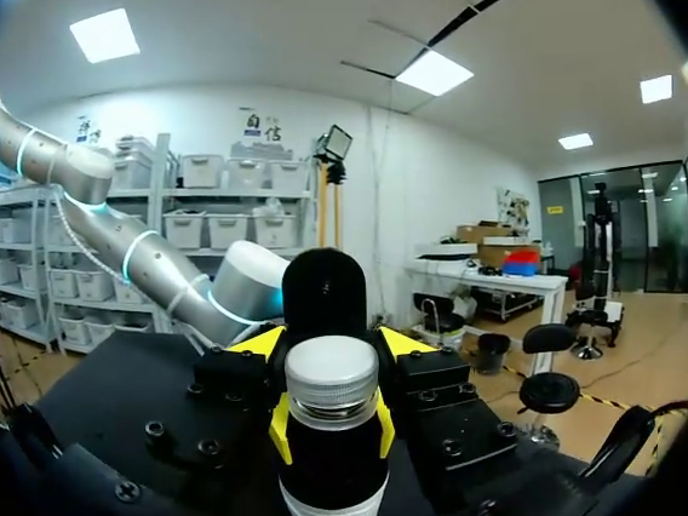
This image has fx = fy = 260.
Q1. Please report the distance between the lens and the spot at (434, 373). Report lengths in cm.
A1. 7.6

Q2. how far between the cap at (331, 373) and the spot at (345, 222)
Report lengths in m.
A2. 2.111

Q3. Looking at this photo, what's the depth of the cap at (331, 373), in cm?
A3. 8.4

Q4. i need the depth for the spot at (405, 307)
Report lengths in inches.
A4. 94.5

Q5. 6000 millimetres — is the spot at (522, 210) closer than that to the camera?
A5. Yes

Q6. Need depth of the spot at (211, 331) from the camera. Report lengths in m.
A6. 0.312

